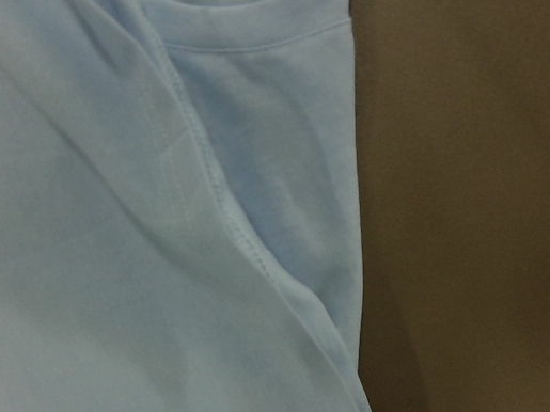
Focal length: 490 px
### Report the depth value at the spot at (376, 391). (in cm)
18.4 cm

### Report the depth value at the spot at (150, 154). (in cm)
19.7 cm

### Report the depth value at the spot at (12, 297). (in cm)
21.1 cm

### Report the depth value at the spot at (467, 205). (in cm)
18.1 cm

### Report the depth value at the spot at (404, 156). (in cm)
18.5 cm

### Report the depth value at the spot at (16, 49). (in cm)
21.1 cm

